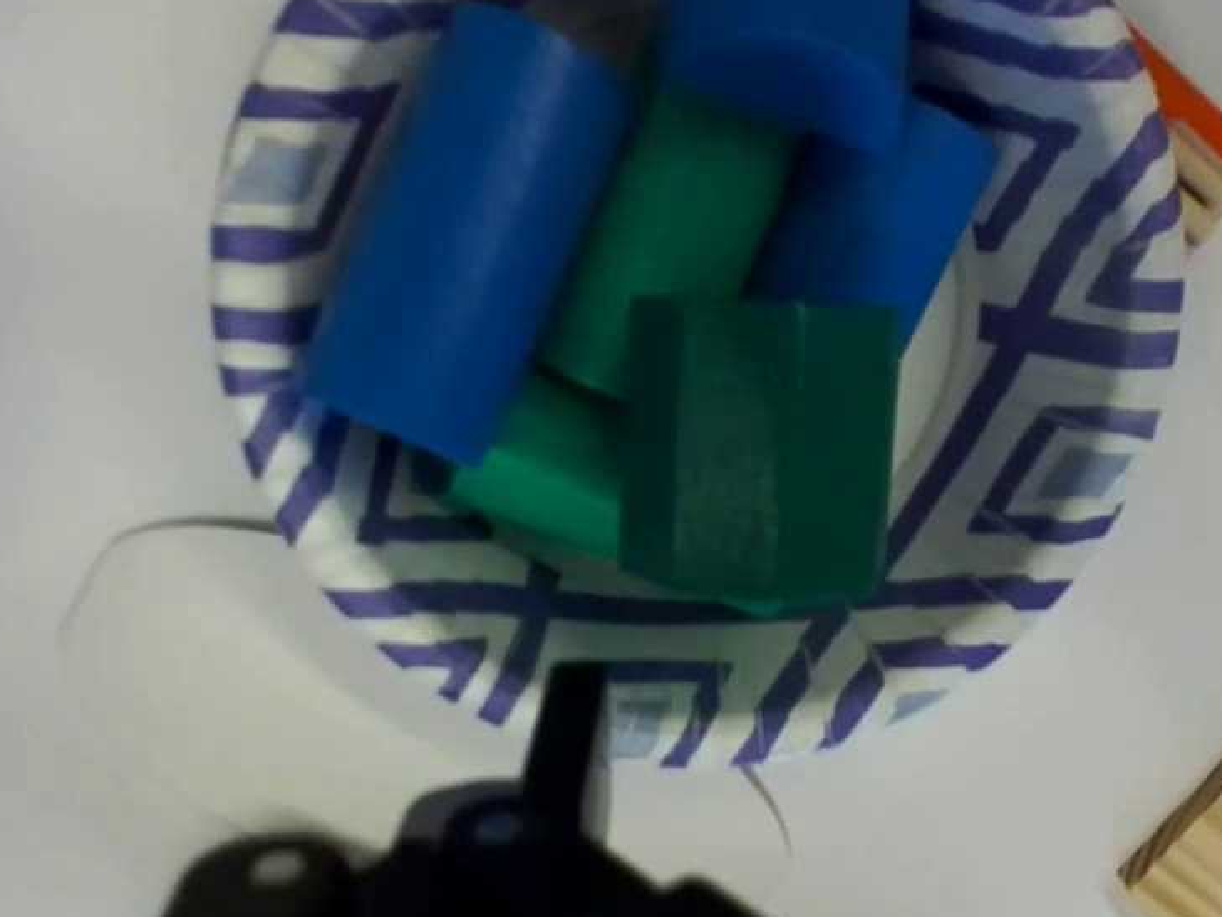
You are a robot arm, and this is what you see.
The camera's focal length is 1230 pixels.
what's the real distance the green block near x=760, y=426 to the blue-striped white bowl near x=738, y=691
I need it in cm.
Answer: 6 centimeters
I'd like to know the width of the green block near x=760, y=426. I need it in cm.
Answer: 4 centimeters
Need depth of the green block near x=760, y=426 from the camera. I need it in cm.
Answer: 17 centimeters
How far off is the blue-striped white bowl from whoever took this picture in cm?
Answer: 22 centimeters
